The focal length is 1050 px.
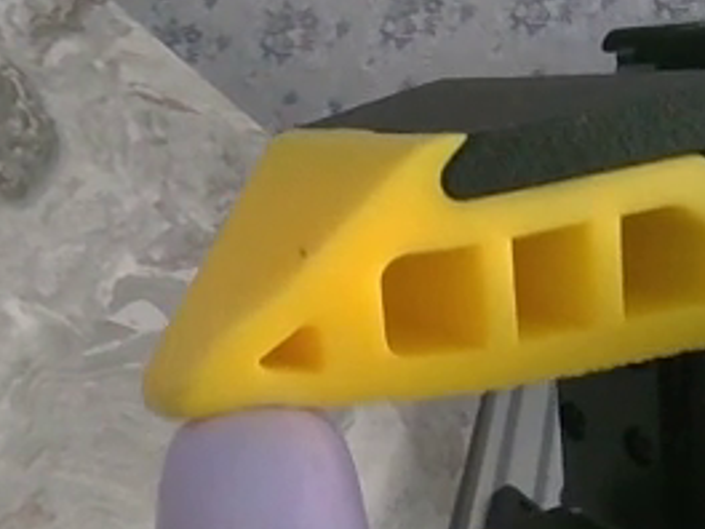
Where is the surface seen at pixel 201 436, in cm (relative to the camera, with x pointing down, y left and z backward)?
(1.7, 1.5, -10.0)

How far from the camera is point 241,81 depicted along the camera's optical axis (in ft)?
2.538

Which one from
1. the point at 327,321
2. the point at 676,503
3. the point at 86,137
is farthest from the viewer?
the point at 86,137

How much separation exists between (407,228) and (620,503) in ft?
0.289

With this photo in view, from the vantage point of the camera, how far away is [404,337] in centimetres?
10.8

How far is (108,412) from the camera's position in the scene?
0.464 metres

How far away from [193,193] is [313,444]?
1.722 ft

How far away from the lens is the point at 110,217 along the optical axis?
551 mm

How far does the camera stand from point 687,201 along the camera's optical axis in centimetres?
10.4

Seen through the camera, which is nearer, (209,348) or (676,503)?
(209,348)

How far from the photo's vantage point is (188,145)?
2.096ft

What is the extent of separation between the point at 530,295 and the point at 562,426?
75 millimetres

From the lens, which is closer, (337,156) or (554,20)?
(337,156)

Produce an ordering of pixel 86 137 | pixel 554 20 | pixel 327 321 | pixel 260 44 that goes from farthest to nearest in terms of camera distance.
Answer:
pixel 260 44, pixel 554 20, pixel 86 137, pixel 327 321

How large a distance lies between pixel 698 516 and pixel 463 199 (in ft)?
0.271

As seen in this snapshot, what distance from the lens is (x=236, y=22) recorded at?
2.471 ft

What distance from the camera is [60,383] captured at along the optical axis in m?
0.456

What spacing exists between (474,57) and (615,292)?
2.106 ft

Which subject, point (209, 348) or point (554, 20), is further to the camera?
point (554, 20)

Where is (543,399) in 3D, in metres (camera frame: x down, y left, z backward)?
(0.092, -0.128, -0.725)

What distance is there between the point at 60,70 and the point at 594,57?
0.343 metres

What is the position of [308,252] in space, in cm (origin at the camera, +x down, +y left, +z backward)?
(-0.1, 0.4, -10.2)

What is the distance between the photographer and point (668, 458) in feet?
0.520
